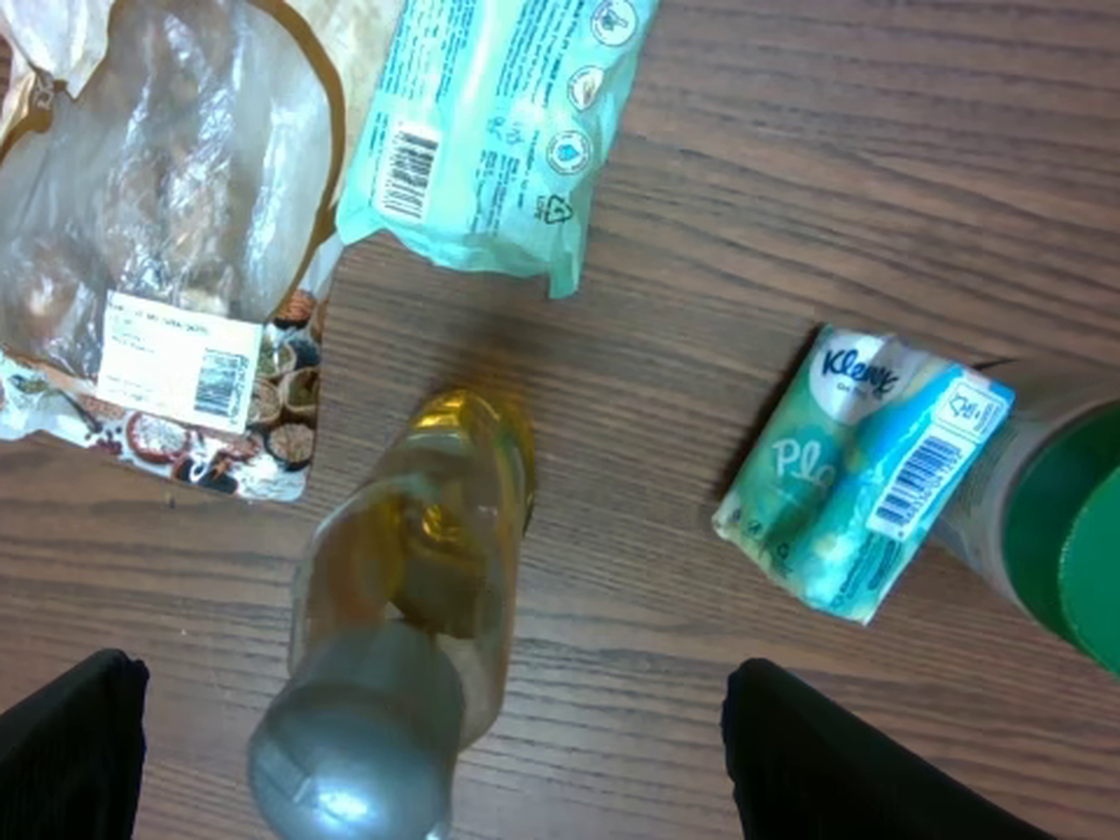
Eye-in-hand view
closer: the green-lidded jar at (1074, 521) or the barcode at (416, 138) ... green-lidded jar
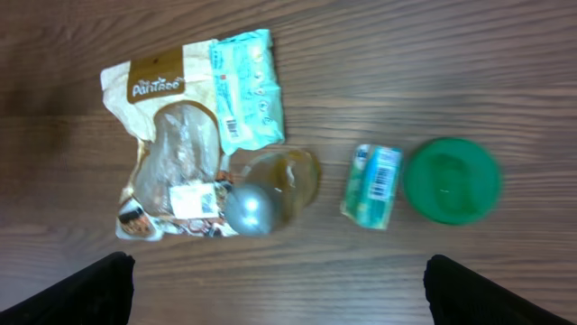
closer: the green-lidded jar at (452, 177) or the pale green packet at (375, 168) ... green-lidded jar
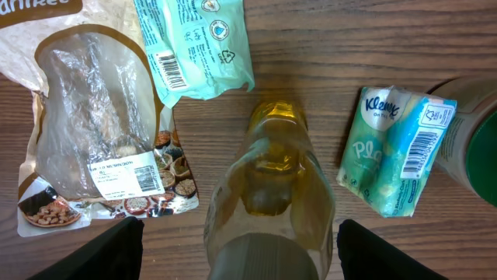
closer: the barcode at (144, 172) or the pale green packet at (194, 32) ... pale green packet
